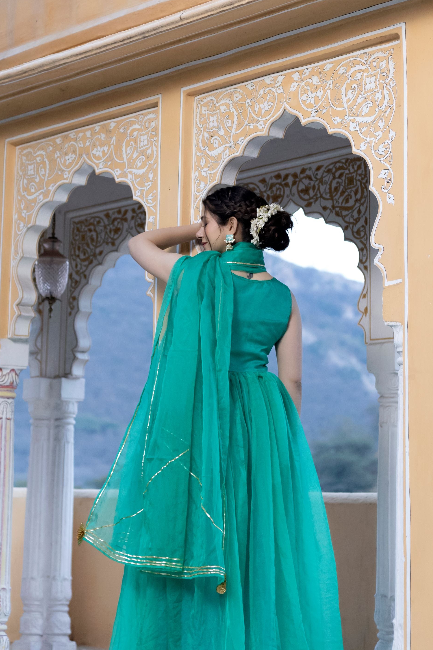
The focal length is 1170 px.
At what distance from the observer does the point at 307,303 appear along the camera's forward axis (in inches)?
1365

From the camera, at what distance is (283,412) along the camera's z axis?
401cm

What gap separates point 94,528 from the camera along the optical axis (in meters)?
3.93

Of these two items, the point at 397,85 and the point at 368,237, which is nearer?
the point at 397,85

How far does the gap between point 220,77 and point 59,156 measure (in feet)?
3.24

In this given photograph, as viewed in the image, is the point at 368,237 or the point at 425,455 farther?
the point at 368,237

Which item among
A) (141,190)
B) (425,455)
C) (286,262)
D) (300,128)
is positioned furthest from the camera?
(286,262)

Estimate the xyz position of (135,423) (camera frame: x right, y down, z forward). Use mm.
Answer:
(-277, 333, 3992)

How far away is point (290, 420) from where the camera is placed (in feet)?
13.3

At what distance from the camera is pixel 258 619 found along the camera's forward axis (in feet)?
12.5

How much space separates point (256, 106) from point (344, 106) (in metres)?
0.41

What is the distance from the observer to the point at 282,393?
407cm

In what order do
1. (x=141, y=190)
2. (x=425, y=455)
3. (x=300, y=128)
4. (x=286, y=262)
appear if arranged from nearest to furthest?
(x=425, y=455) → (x=141, y=190) → (x=300, y=128) → (x=286, y=262)

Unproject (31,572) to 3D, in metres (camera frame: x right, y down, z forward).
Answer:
(-1.07, 1.42, 6.82)

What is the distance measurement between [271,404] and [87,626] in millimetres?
3699

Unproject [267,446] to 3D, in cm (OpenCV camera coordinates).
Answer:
(17, 40, 395)

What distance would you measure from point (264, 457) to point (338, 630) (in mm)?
628

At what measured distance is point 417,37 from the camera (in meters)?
3.81

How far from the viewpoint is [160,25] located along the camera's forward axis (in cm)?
425

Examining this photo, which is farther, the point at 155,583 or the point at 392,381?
the point at 392,381

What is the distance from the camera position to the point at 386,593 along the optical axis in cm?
526

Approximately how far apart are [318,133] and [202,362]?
6.93 feet

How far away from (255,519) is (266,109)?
1473 millimetres
